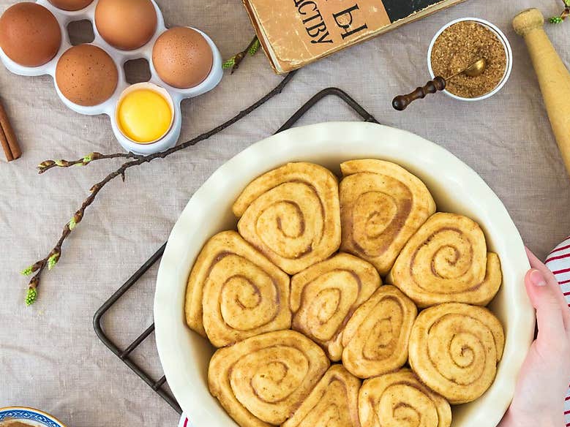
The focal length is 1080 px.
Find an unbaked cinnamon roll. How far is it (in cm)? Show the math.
Position in the image: (265, 378)
Endpoints: (221, 403), (320, 348)
Size in pixels = √((320 - 221)² + (403 - 348)²) = 113 px
Real size ≈ 7.4 cm
Distance = focal length × real size / size in pixels = 1080 × 7.4 / 113 = 70.7 cm
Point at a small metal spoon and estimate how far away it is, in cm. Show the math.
Position in the image: (437, 85)
Endpoints: (392, 105), (486, 62)
Size in pixels = √((486 - 392)² + (105 - 62)²) = 103 px
Real size ≈ 7.7 cm
Distance = focal length × real size / size in pixels = 1080 × 7.7 / 103 = 80.7 cm
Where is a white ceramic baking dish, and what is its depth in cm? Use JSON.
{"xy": [198, 351], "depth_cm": 72.4}
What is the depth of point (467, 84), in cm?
81.9
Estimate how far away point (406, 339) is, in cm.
71.4
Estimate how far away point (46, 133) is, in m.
0.84
